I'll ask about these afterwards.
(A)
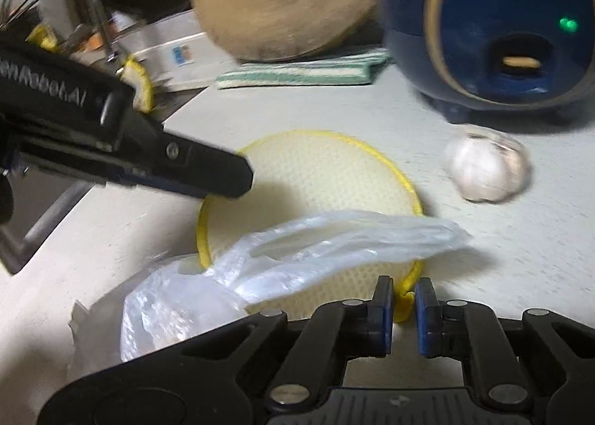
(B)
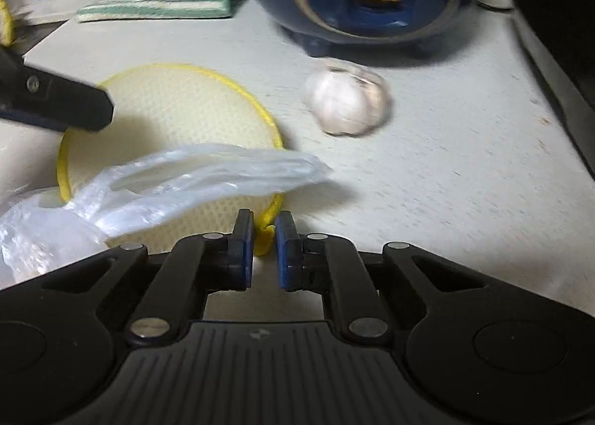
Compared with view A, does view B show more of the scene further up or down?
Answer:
down
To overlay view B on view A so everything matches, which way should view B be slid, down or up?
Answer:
down
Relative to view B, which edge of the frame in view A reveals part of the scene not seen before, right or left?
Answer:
left
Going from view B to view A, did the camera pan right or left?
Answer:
left
